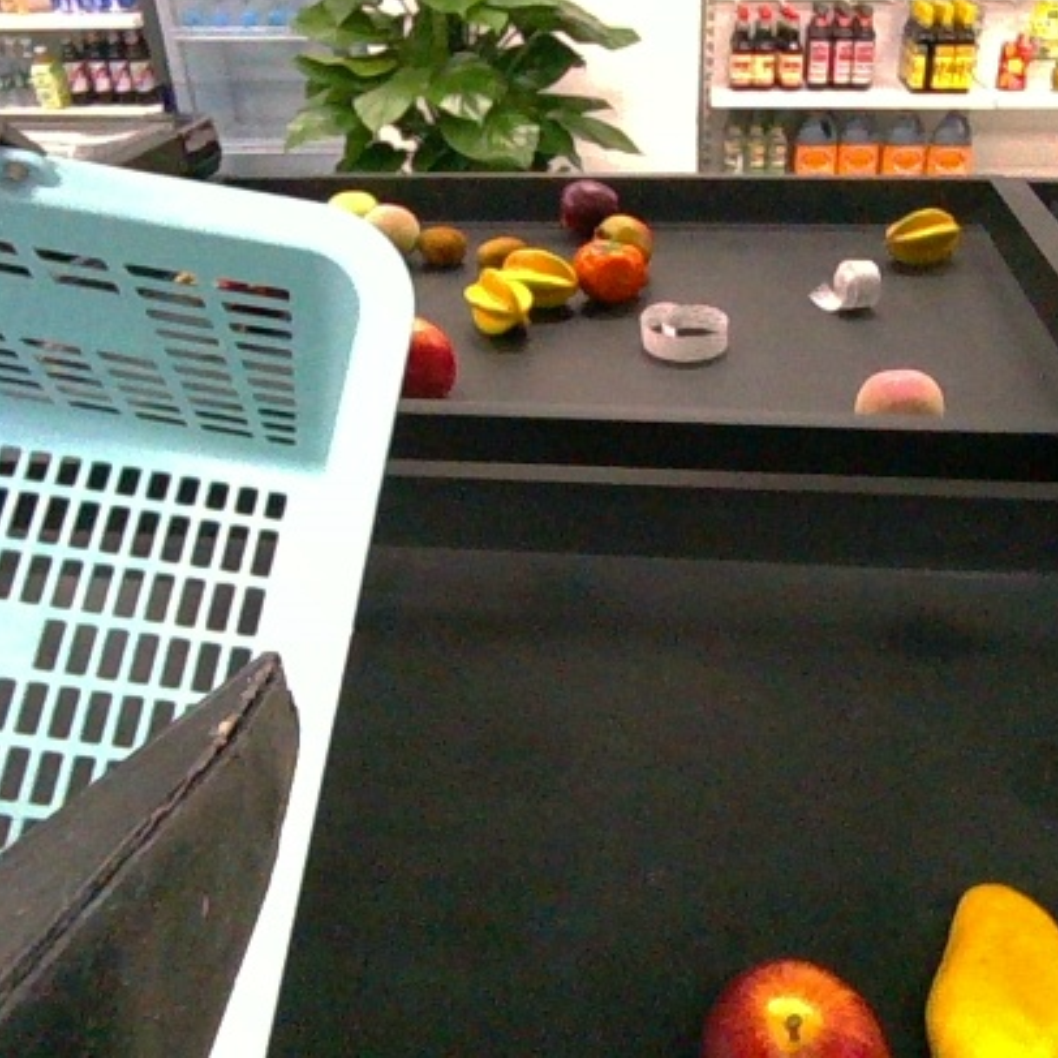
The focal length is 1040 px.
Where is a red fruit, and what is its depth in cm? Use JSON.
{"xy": [587, 199], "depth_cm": 149.3}
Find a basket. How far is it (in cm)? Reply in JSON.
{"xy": [87, 400], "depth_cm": 42.5}
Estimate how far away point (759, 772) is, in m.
0.64
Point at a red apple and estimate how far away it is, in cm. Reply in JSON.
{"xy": [788, 1007], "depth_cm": 44.5}
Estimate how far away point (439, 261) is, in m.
1.42
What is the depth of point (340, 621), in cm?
26.4
